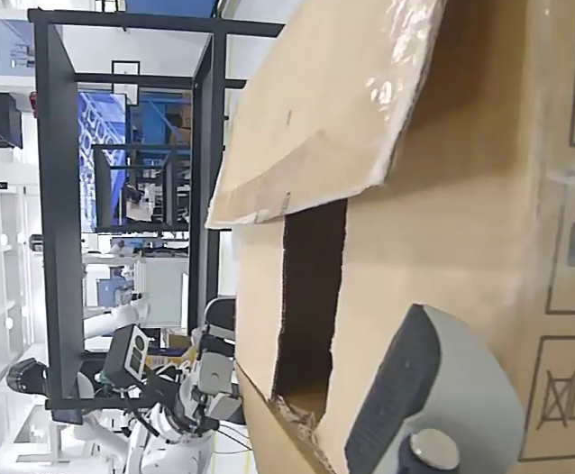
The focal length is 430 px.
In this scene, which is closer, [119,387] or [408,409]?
[408,409]

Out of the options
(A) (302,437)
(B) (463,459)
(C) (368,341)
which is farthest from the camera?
(A) (302,437)

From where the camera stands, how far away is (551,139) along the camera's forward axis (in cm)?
11.4

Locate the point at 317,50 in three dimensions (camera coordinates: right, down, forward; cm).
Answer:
(1.3, -8.0, 20.6)

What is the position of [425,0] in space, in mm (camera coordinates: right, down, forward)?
(35, -59, 123)

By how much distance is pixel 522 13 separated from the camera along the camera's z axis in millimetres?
116

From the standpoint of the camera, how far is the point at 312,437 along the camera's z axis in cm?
24.1

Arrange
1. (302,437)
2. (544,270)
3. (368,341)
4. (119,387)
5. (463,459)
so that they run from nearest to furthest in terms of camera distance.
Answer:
1. (463,459)
2. (544,270)
3. (368,341)
4. (302,437)
5. (119,387)

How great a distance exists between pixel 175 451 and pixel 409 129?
476 mm

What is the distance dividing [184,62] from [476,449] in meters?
4.407

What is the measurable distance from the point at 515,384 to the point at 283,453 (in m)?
0.173

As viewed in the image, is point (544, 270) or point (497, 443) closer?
point (497, 443)

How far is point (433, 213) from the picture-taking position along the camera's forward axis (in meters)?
0.148

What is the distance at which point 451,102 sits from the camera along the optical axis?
0.140m

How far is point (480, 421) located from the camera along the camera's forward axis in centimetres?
8.3

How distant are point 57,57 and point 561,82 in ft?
3.192

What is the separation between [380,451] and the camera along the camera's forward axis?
86mm

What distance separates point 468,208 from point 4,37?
4046 mm

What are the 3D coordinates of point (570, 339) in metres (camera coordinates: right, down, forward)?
(0.072, 0.027, 0.120)

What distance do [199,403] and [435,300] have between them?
36.1cm

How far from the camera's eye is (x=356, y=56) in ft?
0.532

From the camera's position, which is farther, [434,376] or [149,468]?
[149,468]

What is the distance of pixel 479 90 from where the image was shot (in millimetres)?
129
